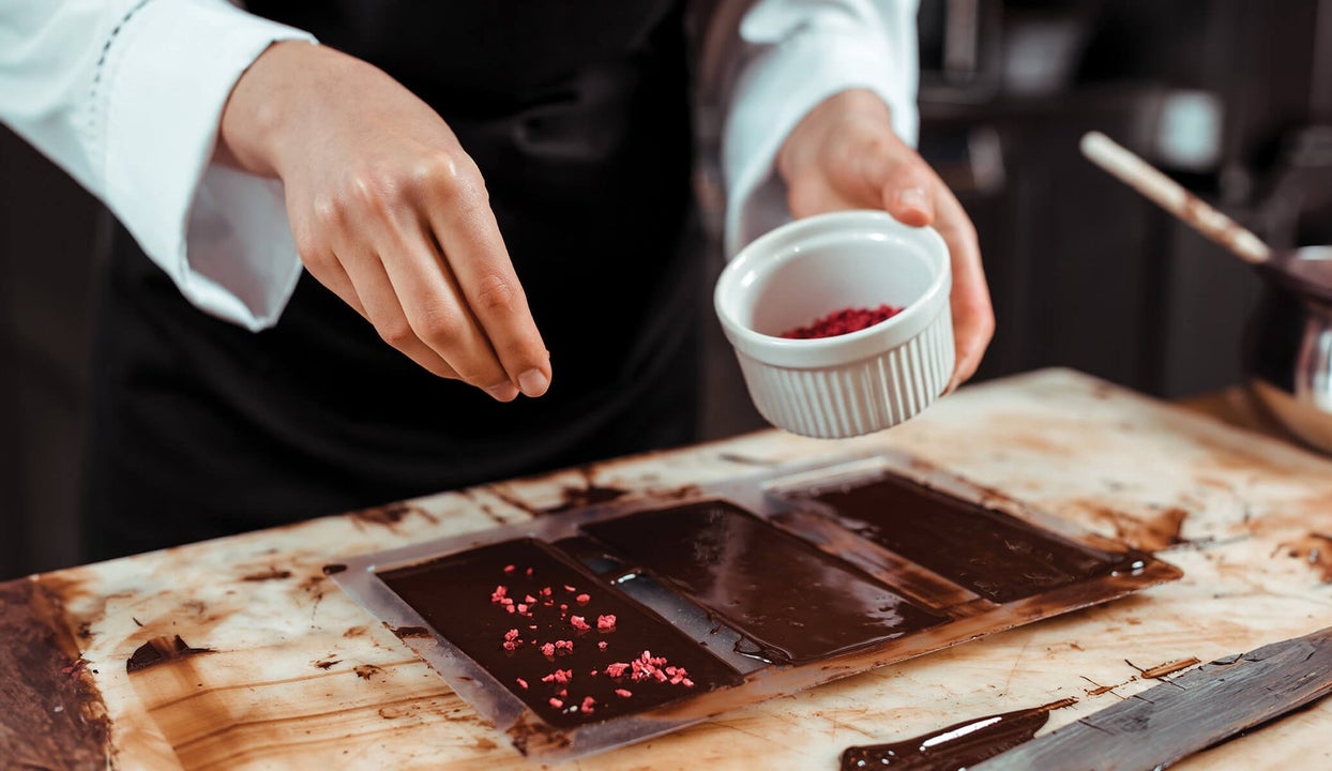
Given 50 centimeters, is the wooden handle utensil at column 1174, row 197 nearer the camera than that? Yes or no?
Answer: No.
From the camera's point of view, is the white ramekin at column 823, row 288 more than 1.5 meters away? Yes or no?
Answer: No.
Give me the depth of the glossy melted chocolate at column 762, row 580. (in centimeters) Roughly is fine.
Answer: About 72 centimeters.
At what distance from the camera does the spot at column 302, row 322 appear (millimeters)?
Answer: About 889 millimeters.
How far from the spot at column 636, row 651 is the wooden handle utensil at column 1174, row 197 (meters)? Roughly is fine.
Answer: About 0.39 meters.
